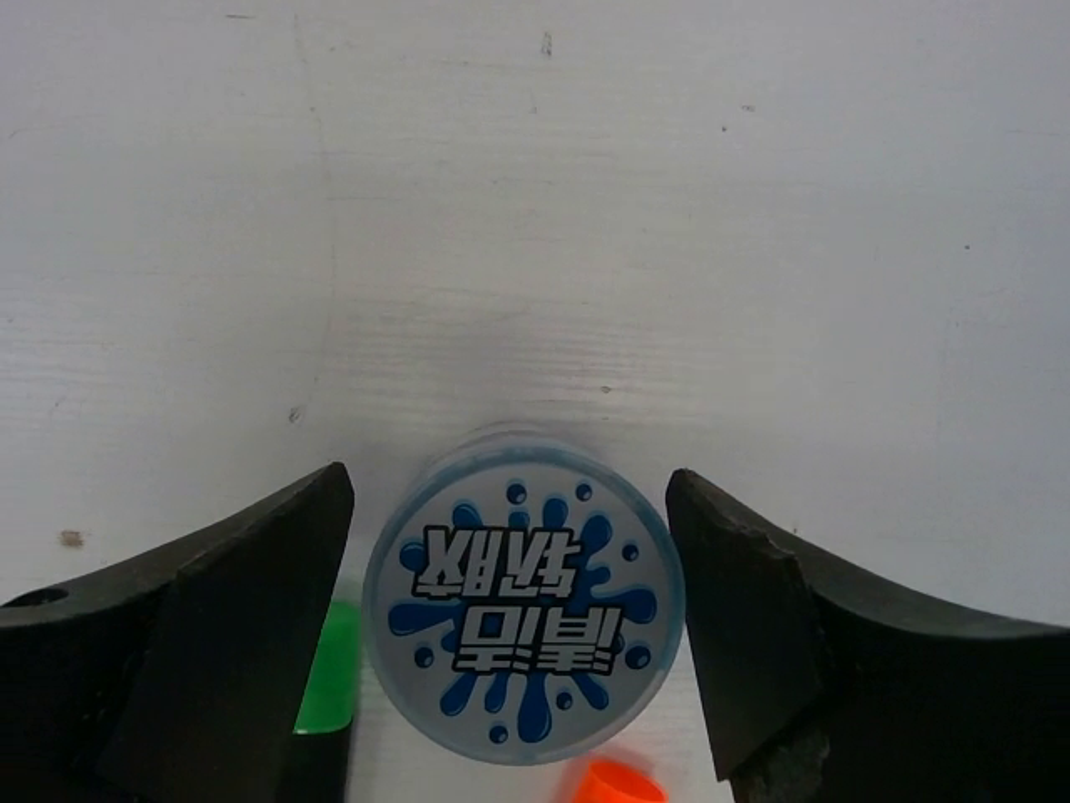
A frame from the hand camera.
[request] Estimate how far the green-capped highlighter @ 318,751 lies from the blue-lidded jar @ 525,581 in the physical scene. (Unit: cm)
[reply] 10.1cm
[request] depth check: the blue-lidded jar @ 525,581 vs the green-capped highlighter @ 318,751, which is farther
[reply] the green-capped highlighter
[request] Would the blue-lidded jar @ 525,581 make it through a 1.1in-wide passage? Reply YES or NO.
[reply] NO
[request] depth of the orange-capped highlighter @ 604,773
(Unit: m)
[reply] 0.192m
